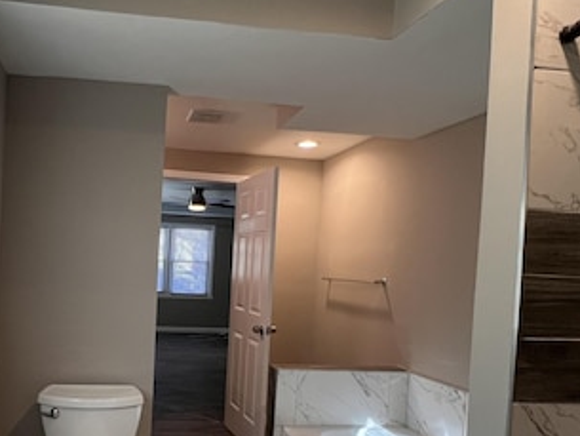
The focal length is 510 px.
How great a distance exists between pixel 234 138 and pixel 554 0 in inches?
105

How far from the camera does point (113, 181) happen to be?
7.42ft

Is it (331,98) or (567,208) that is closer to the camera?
(567,208)

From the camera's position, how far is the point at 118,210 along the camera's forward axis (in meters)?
2.26

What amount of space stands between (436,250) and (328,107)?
106 cm

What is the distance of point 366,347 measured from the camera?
3755 mm

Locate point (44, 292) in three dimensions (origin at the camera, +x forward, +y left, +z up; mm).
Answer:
(2126, 1112, -331)

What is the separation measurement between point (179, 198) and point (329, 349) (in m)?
4.86

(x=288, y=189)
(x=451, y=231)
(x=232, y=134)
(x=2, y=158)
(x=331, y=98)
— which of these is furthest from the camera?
(x=288, y=189)

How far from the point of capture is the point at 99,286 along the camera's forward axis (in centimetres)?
221

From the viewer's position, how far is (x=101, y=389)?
207 cm

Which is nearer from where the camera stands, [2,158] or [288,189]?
[2,158]

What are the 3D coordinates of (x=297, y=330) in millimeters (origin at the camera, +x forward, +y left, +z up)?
(4520, -32, -992)

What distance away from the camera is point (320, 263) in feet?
14.9

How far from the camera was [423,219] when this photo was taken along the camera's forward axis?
3329mm

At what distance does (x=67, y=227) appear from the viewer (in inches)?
85.7

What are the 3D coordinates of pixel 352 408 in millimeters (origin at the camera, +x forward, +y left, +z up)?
(3119, -349, -1148)

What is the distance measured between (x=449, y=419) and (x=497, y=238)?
5.90ft

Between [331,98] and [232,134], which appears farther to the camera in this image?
[232,134]

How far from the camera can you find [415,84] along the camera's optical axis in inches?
96.7

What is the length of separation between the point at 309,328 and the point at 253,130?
1.84 meters

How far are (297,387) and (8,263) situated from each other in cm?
179

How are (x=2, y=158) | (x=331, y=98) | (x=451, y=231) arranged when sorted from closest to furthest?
(x=2, y=158), (x=331, y=98), (x=451, y=231)
